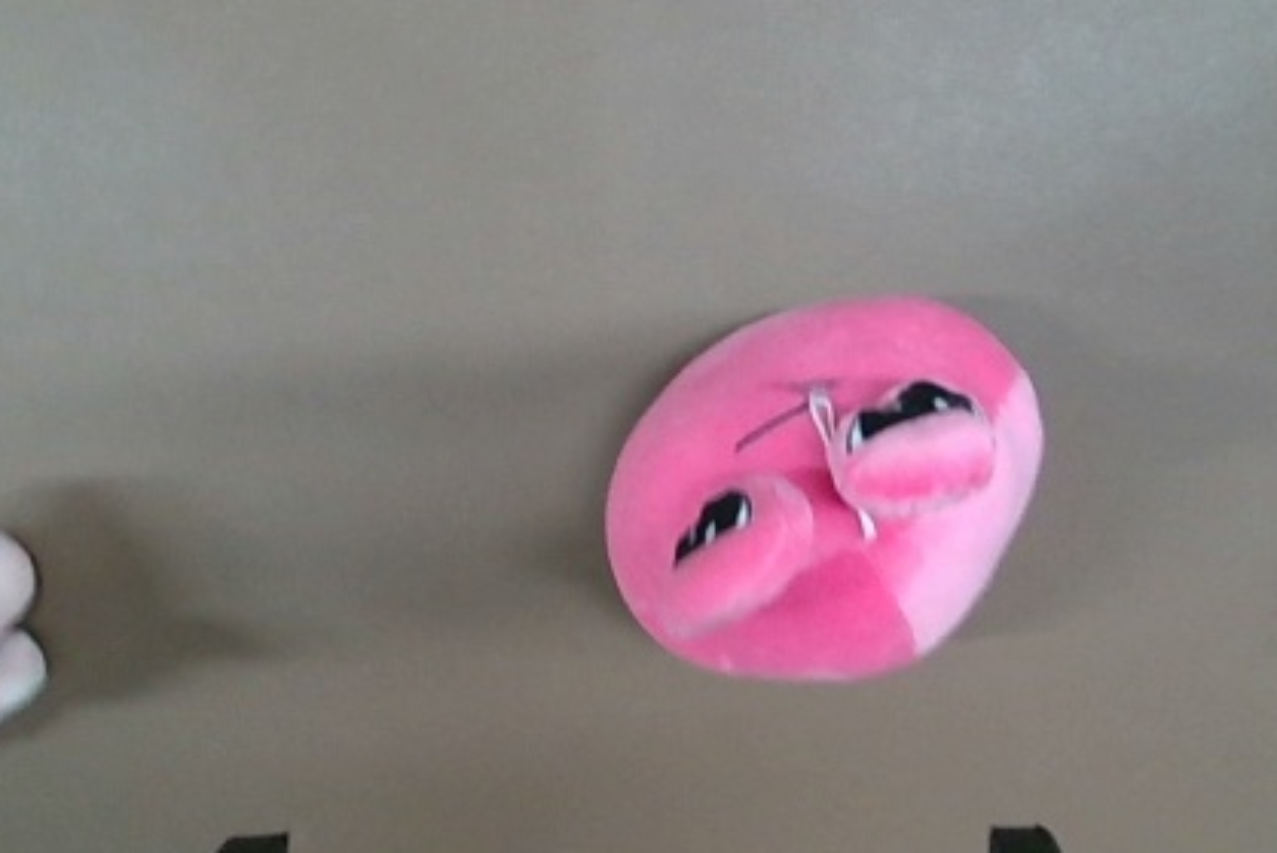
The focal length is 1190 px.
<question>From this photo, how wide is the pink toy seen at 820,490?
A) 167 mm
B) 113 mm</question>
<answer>A) 167 mm</answer>
